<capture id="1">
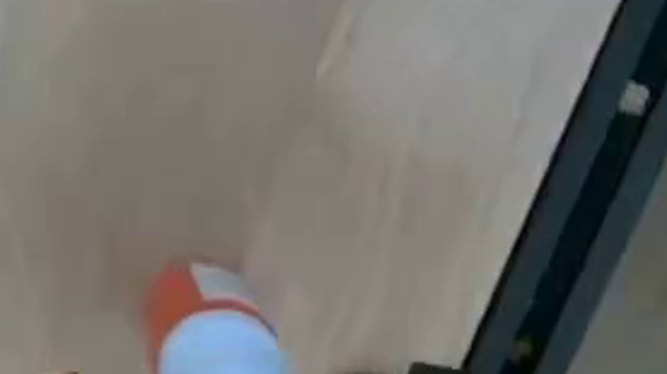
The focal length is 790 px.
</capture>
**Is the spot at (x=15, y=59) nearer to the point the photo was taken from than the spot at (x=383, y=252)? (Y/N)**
Y.

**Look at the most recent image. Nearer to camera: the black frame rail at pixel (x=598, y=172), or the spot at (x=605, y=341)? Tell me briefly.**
The closer one is the black frame rail at pixel (x=598, y=172).

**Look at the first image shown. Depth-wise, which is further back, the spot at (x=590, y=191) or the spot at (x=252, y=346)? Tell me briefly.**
The more distant is the spot at (x=590, y=191).

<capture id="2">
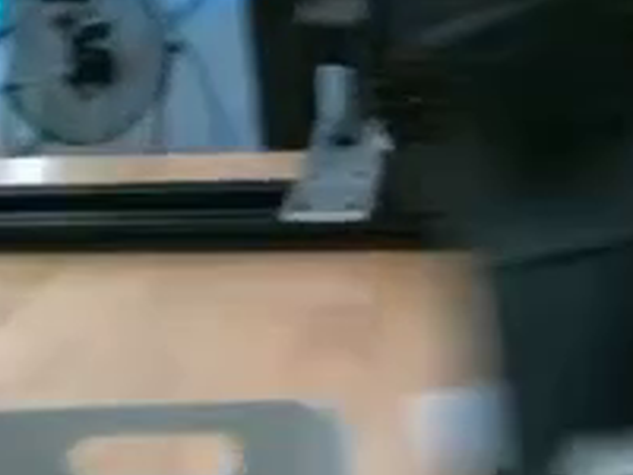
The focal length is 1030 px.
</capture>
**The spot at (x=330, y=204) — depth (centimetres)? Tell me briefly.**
Roughly 64.3 centimetres from the viewpoint.

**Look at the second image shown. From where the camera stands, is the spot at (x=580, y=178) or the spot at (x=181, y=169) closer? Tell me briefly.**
The closer one is the spot at (x=580, y=178).

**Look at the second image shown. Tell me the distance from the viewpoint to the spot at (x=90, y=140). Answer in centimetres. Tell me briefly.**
I'd say 353.0 centimetres.

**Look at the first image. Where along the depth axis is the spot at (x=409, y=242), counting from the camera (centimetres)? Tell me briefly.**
Approximately 14.0 centimetres.

